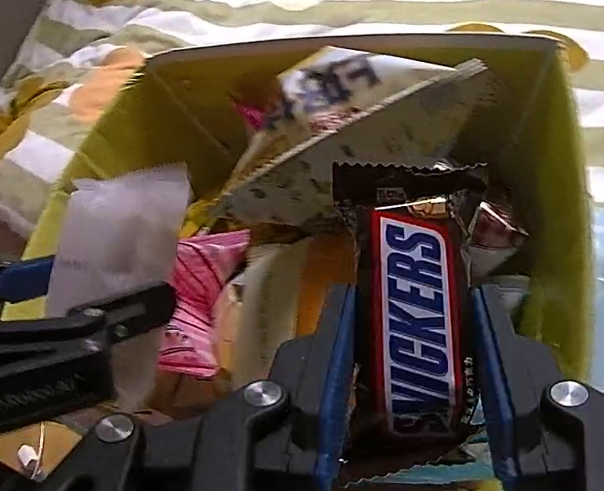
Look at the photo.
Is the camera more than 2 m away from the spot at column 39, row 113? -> No
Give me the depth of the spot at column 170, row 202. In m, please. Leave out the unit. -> 0.217
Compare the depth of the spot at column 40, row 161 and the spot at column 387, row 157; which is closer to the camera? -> spot at column 387, row 157
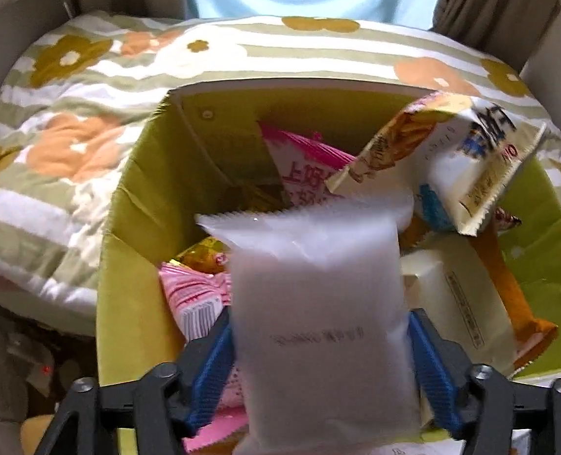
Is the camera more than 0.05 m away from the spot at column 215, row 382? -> Yes
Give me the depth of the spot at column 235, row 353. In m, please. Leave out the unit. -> 0.098
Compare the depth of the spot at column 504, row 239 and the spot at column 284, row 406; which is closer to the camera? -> spot at column 284, row 406
